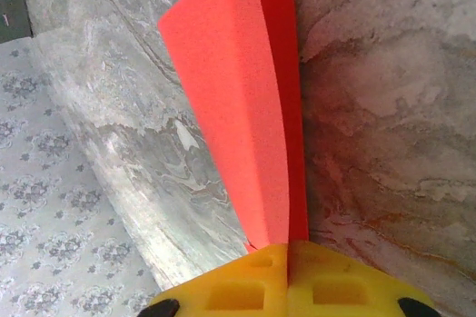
[request] Work out how much the end effector should move sideways and vertically to point at the slim red paper plane near [230, 36].
[reply] 17 mm to the left, 51 mm up.
[request] Still short of the slim red paper plane near [230, 36] after the jaws advance 20 mm straight ahead?
[reply] Yes.
